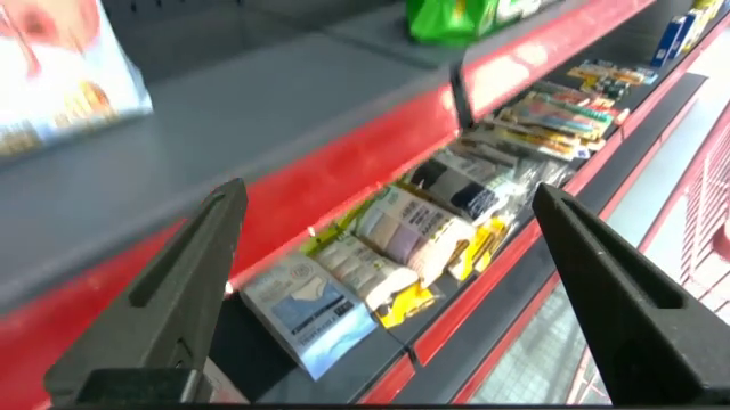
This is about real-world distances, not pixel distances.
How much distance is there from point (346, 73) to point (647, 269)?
230 mm

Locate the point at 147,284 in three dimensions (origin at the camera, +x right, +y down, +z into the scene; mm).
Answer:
(-50, 17, 86)

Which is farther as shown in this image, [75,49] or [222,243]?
[75,49]

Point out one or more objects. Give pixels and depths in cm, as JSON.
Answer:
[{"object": "red-edged shelf", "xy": [341, 148], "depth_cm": 21.8}, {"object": "white pack", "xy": [63, 79], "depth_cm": 20.4}]

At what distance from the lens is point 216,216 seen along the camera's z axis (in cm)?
10.8

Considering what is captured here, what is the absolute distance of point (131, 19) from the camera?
38.6 cm

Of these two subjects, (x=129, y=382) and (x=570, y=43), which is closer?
(x=129, y=382)

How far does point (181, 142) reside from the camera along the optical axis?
21.5cm

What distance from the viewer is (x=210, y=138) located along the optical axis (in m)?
0.22

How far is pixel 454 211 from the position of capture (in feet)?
2.15

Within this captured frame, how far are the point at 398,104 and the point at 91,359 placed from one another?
8.35 inches

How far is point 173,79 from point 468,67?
0.739 ft

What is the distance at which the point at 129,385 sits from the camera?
6.4 centimetres

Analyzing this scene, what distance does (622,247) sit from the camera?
93 mm

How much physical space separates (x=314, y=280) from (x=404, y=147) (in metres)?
0.40

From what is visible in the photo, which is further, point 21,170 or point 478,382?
point 478,382

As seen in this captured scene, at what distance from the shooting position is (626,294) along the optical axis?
0.08 metres

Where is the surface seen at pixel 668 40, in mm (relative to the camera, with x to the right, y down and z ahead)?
(1005, -569, 1230)
